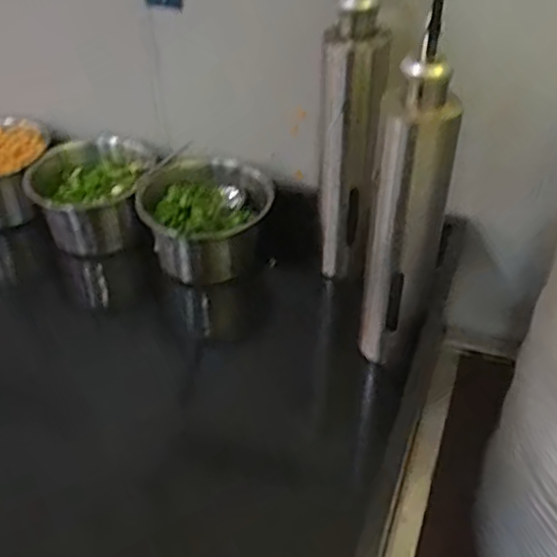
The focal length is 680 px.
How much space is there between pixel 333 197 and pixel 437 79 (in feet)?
0.72

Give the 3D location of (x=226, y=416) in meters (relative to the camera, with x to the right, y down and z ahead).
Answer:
(-0.086, 0.228, 1.124)

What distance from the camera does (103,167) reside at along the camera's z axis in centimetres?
76.5

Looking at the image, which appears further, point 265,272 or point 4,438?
point 4,438

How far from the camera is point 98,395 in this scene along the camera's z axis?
42.28 inches

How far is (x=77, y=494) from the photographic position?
44.46 inches

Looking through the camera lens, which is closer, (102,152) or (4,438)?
(102,152)

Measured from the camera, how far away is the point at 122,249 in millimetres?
737

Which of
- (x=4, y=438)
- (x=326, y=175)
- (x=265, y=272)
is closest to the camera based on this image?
(x=326, y=175)

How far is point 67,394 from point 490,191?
0.71 metres

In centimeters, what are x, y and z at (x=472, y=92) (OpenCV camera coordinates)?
(17.2, -16.5, 60.7)

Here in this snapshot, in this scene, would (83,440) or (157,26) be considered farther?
(83,440)

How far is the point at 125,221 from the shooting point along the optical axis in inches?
27.56

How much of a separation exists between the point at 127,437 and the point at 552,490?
30.46 inches

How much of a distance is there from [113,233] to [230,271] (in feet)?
0.44

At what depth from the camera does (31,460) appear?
1103mm

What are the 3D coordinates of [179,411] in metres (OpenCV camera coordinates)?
(-0.165, 0.221, 1.131)

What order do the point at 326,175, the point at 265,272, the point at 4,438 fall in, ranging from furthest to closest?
the point at 4,438 > the point at 265,272 > the point at 326,175

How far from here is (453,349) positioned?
771 mm

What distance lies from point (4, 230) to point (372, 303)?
447mm

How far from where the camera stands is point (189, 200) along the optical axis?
0.69 meters

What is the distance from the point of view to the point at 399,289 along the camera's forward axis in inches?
21.47

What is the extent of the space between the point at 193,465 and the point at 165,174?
59.9 cm
